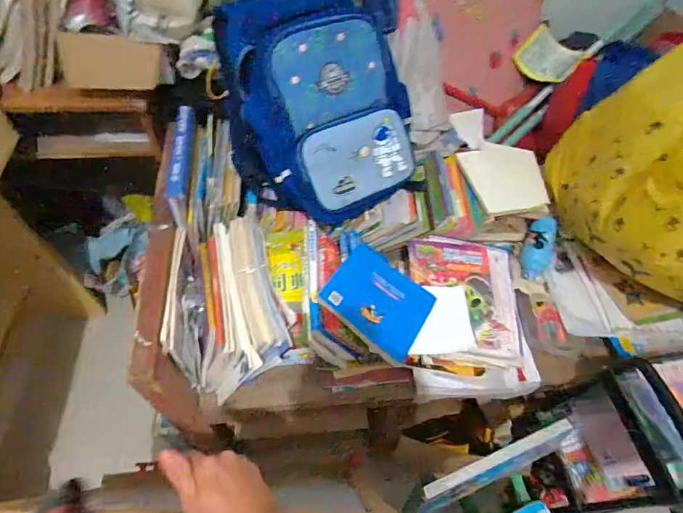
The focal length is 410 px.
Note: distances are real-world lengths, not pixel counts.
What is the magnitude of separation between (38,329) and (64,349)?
9.3cm

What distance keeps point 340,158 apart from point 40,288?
1035 millimetres

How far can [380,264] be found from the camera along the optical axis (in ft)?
2.68

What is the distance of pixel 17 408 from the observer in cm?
112.8

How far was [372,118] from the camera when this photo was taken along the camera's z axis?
802mm

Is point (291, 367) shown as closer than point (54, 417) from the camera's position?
Yes

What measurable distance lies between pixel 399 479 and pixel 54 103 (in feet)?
3.69

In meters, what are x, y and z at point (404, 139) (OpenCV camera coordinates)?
(0.129, -0.238, 0.842)

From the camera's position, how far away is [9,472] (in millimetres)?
1084

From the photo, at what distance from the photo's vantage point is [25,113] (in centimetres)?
89.3

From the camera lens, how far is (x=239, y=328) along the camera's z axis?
0.67m

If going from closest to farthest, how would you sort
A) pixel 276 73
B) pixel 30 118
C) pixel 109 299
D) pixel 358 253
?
pixel 276 73 < pixel 358 253 < pixel 30 118 < pixel 109 299

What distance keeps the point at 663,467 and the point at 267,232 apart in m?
0.80

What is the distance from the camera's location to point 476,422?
3.405 ft

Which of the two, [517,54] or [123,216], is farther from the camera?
[123,216]

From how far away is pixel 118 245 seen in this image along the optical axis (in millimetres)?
1352

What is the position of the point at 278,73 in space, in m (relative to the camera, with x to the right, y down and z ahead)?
(-0.109, -0.316, 0.712)

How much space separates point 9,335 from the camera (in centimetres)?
115.0

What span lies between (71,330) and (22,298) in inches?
6.31

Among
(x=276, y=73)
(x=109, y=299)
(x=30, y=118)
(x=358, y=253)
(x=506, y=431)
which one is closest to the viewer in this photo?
(x=276, y=73)

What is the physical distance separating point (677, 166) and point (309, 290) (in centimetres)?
63.8

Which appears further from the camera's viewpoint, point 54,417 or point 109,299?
point 109,299

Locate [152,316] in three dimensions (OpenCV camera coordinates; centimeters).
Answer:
(-30.5, 9.7, 66.7)
